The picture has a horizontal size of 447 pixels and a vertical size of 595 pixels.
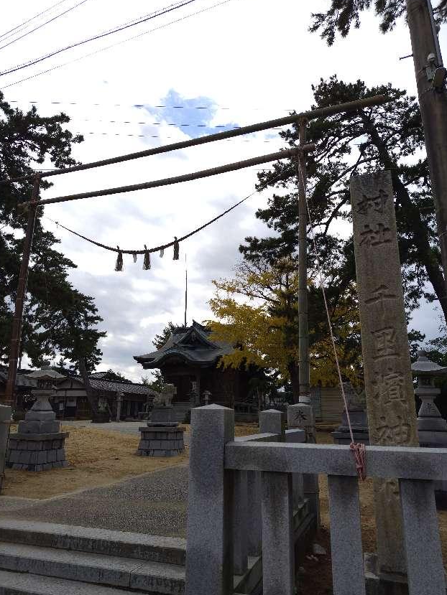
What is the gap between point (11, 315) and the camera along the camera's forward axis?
17.0 metres

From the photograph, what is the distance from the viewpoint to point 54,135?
596 inches

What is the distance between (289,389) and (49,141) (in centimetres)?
2339

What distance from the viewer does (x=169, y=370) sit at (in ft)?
96.1

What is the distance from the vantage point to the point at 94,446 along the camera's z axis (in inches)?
526

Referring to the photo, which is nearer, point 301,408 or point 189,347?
point 301,408

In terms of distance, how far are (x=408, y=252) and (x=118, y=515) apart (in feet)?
37.5

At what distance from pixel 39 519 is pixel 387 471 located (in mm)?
4106

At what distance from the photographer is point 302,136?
6870 millimetres

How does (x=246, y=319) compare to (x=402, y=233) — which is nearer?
(x=402, y=233)

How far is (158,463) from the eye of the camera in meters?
10.3

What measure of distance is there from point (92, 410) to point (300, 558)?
85.6 feet

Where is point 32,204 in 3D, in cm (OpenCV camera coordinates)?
(-413, -203, 832)

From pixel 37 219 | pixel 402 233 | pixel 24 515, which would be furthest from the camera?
pixel 37 219

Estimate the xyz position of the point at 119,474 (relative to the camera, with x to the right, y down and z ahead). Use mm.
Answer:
(-2287, 3896, 8492)

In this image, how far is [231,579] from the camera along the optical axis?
8.02 feet

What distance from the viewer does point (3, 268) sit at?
1607 centimetres

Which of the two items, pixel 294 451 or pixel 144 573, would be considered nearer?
pixel 294 451

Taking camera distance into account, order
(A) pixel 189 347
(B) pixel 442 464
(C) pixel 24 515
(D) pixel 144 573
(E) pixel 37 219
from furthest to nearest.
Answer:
1. (A) pixel 189 347
2. (E) pixel 37 219
3. (C) pixel 24 515
4. (D) pixel 144 573
5. (B) pixel 442 464

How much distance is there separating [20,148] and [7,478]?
12.9 m

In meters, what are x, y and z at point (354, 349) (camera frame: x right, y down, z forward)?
(4.88, 1.92, 14.28)

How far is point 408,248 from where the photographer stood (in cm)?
1242

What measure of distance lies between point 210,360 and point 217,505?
81.1 feet
